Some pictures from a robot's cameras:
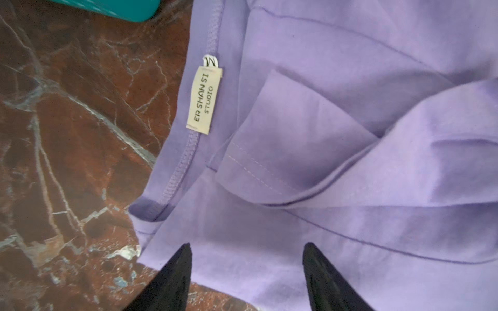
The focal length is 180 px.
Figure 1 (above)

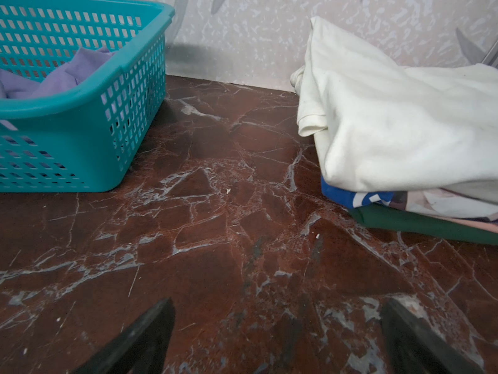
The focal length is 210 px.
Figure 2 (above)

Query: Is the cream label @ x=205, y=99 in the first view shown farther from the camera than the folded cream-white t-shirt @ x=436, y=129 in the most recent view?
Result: no
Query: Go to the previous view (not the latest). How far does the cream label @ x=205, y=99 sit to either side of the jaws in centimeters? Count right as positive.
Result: -2.6
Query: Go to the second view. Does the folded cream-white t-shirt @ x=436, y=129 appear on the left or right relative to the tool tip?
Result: right
